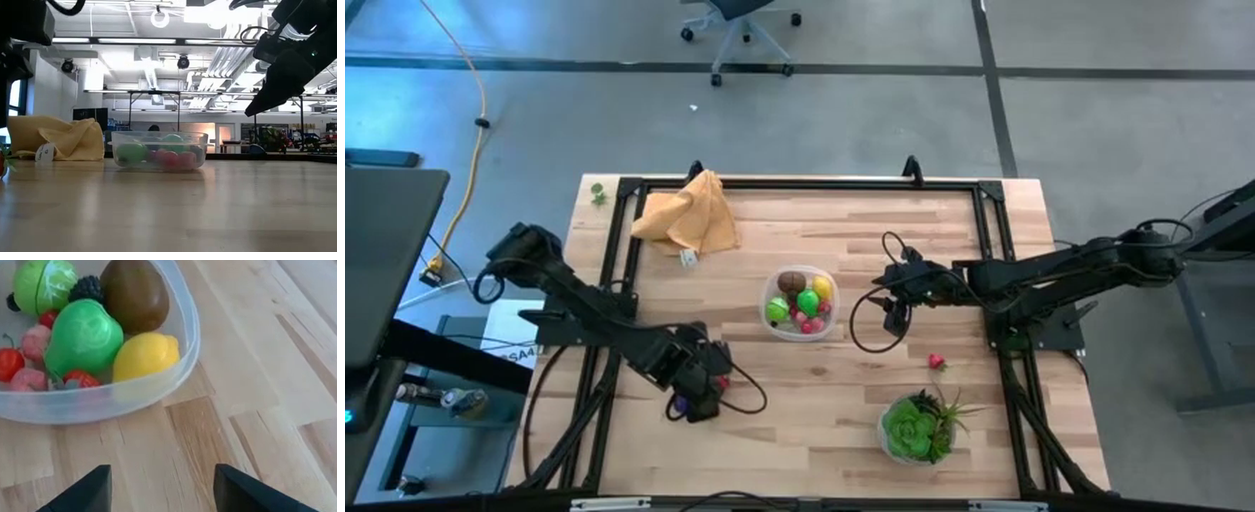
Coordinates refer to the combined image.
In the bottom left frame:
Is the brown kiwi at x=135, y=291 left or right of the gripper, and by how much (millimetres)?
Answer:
12 left
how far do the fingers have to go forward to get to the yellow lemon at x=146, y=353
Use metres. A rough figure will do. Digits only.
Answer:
0.11
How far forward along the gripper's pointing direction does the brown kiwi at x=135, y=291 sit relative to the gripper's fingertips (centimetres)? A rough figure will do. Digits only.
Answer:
15
